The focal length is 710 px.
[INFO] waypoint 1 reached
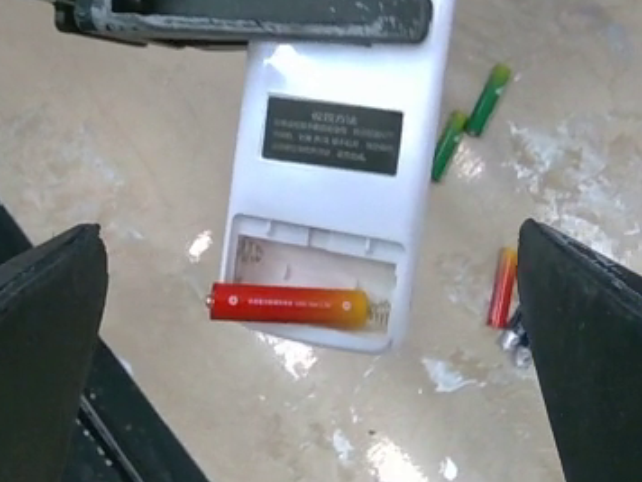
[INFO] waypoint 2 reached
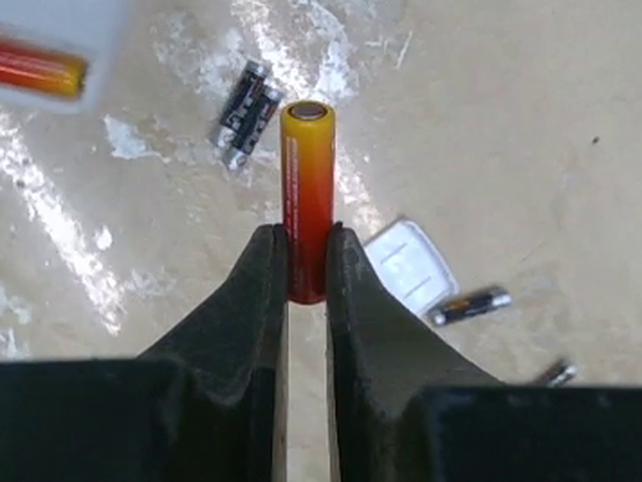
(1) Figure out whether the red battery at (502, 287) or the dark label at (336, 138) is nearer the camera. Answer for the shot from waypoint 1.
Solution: dark label
